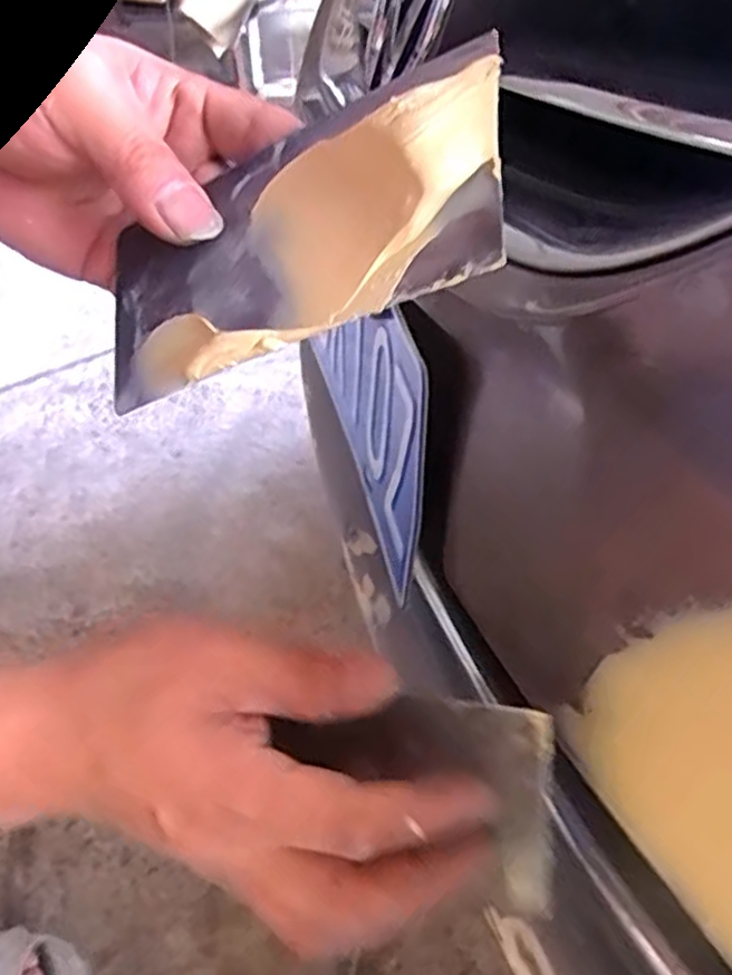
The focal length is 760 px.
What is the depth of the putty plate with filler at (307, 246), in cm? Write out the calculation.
Opposite edges: (496, 33), (118, 414)
Real size ≈ 15.6 cm
Size in the image = √((496 - 118)² + (414 - 33)²) = 537 px
Depth = focal length · real size / size in the image = 760 · 15.6 / 537 = 22.1 cm
